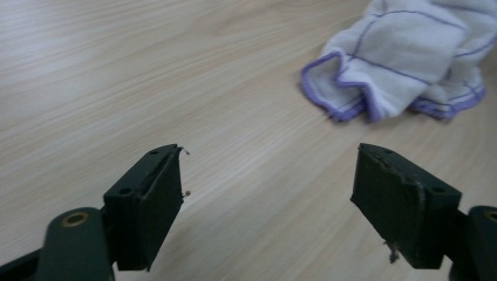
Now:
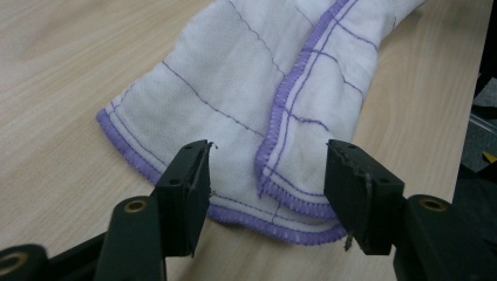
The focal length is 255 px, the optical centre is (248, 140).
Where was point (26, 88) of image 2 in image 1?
[218, 54]
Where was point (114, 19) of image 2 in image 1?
[270, 24]
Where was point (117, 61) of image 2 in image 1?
[274, 51]
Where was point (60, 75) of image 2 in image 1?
[238, 51]
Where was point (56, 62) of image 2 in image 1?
[235, 43]
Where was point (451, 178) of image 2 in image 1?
out of view
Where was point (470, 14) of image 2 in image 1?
out of view
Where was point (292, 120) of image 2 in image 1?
moved
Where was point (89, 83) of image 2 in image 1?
[256, 60]
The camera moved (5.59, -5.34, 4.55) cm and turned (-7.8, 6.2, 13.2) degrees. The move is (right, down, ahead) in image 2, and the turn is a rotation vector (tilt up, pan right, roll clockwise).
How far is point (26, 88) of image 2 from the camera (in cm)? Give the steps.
In image 1: (218, 54)
Lens distortion: small
With the camera's turn undone = (218, 54) rotated by (7.8, -6.2, -13.2) degrees = (162, 24)
Disparity in x = 162 - 26 = 136 px
Pixels from centre = 162 - 248 = -86 px
Depth = (focal length * move right - pixels from centre * move ahead) / disparity = (255 * 5.59 - (-86) * 4.55) / 136 = (1425.45 - (-391.3)) / 136 = 1816.75 / 136 = 13.4 cm
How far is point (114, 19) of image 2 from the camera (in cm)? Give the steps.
In image 1: (270, 24)
Lens distortion: small
With the camera's turn undone = (270, 24) rotated by (7.8, -6.2, -13.2) degrees = (210, -20)
Disparity in x = 210 - 114 = 96 px
Pixels from centre = 210 - 248 = -38 px
Depth = (focal length * move right - pixels from centre * move ahead) / disparity = (255 * 5.59 - (-38) * 4.55) / 96 = (1425.45 - (-172.9)) / 96 = 1598.35 / 96 = 16.6 cm
